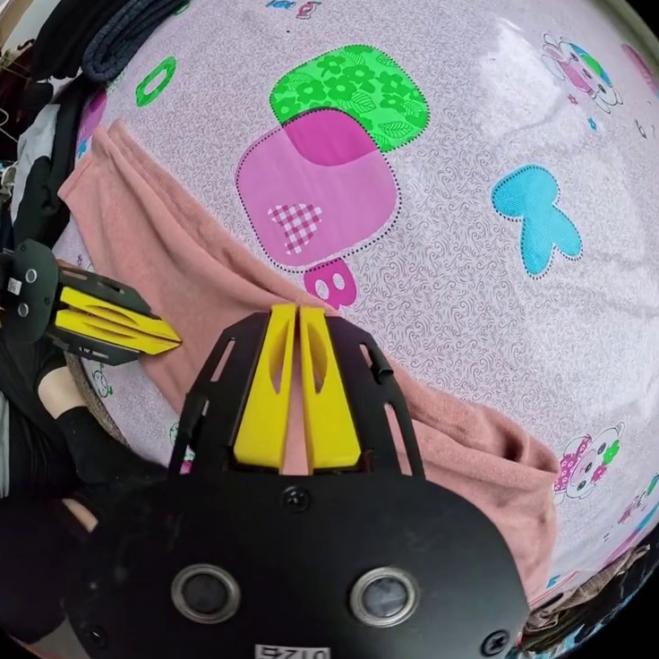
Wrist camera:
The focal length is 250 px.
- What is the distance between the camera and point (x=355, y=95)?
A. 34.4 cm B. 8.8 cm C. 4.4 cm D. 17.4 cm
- D
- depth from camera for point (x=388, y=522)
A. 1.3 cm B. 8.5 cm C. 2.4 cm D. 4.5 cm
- D
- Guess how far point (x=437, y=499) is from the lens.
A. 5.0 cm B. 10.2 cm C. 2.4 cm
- A
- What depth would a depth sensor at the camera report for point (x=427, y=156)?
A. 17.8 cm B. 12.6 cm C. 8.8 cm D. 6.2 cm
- A
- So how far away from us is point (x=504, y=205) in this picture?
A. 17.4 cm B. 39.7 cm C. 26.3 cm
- A
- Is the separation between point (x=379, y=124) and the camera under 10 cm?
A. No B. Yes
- A
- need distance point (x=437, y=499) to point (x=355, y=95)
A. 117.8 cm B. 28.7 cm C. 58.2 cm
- B
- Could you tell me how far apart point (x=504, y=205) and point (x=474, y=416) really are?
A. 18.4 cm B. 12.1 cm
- A
